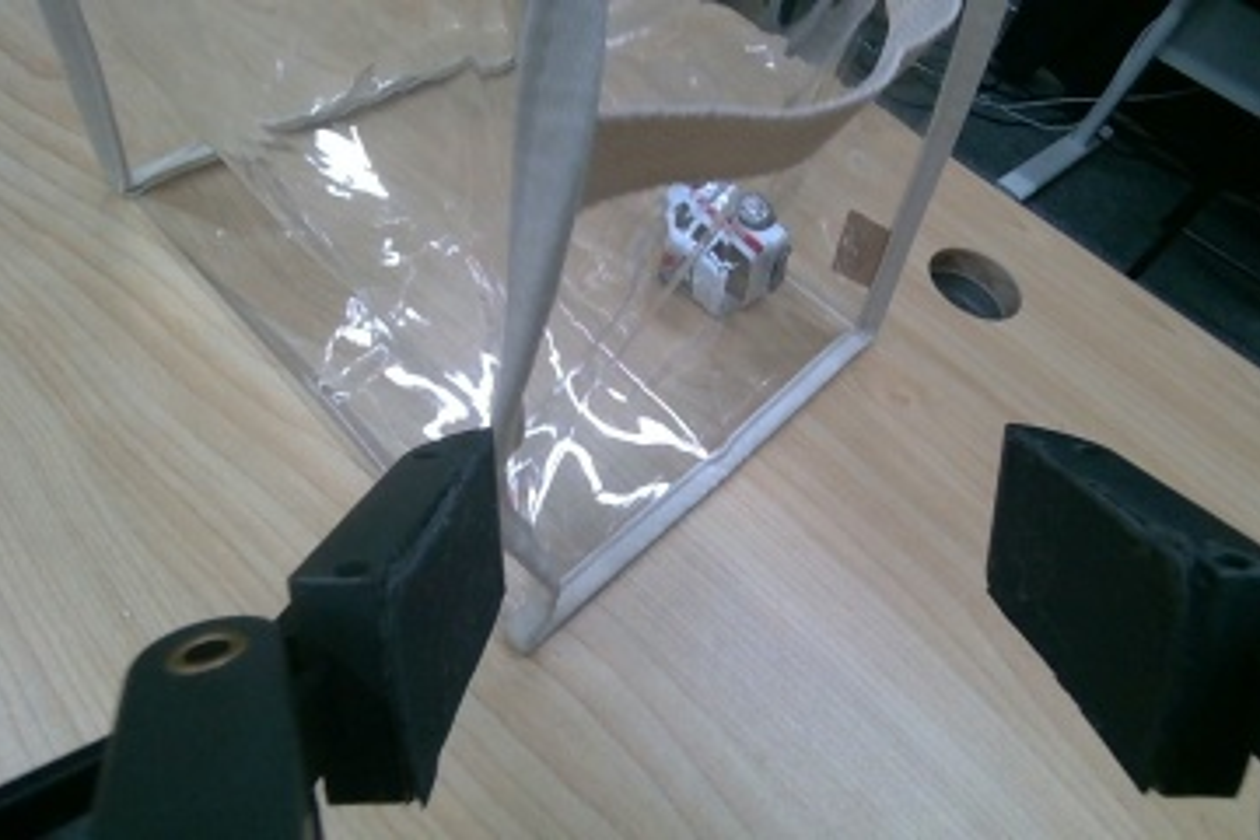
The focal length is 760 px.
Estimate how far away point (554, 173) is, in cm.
9.8
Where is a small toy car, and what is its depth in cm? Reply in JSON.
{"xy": [726, 250], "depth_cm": 30.2}
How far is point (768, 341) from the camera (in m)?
0.32
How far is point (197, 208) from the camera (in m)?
0.30
